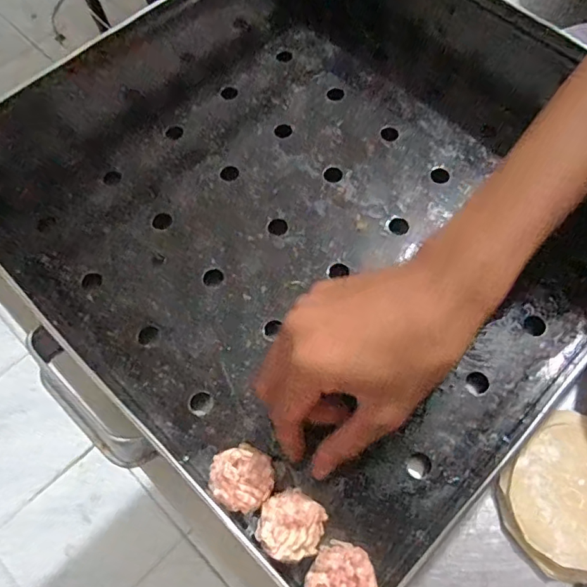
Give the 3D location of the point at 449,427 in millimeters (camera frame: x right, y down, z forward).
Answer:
(106, 90, 321)

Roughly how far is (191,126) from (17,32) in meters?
1.685

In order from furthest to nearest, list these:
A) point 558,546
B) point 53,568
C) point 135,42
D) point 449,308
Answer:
point 53,568, point 135,42, point 558,546, point 449,308

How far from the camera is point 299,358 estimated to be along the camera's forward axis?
0.238m

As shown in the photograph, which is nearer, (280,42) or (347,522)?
(347,522)

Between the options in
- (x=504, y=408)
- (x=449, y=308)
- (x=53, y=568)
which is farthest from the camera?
(x=53, y=568)

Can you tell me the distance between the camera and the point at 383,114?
44.4 cm

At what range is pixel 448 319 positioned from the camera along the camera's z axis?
0.780 ft

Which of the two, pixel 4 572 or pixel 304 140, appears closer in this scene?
pixel 304 140

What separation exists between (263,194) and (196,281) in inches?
3.64

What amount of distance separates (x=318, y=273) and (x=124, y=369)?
15.5cm

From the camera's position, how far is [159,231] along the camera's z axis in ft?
1.327

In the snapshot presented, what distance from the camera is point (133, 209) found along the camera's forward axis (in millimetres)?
414

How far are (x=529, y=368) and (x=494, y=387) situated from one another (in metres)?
0.030

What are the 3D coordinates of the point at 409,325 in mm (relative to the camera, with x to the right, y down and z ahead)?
(57, 16, 238)

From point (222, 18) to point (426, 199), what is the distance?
27.2cm

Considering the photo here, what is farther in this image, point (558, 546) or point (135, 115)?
point (135, 115)

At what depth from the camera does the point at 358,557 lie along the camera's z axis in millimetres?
267

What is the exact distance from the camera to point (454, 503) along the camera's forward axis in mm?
300

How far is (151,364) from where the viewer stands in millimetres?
355

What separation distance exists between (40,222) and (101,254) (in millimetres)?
62

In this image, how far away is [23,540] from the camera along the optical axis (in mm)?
1065

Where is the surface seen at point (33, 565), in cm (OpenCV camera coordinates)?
(-53.7, 56.7, 104.6)
